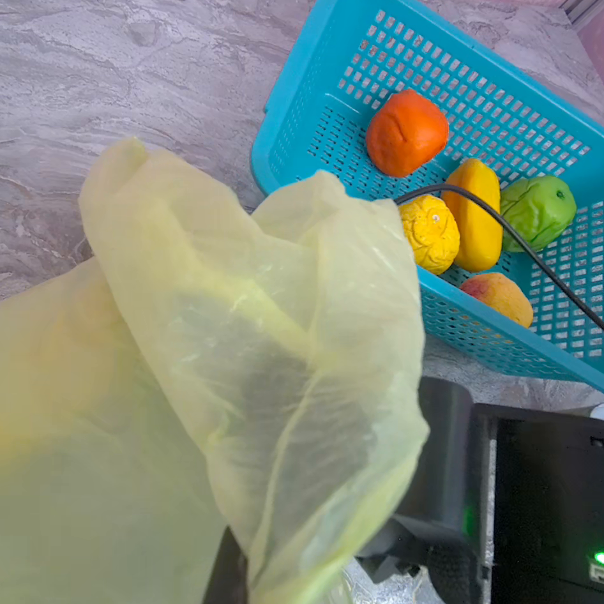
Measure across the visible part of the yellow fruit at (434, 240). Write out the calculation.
Actual size ≈ 6.2 cm
Endpoints: (418, 198), (446, 269)
Size in the image = √((446 − 418)² + (269 − 198)²) = 76 px
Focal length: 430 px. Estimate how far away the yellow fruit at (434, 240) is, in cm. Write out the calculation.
Depth = focal length × actual size / size in the image = 430 × 6.2 / 76 = 35.1 cm
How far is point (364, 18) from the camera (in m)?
0.41
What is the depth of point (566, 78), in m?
0.64
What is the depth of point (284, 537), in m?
0.08
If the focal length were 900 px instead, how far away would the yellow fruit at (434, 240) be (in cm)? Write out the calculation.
Depth = focal length × actual size / size in the image = 900 × 6.2 / 76 = 73.4 cm
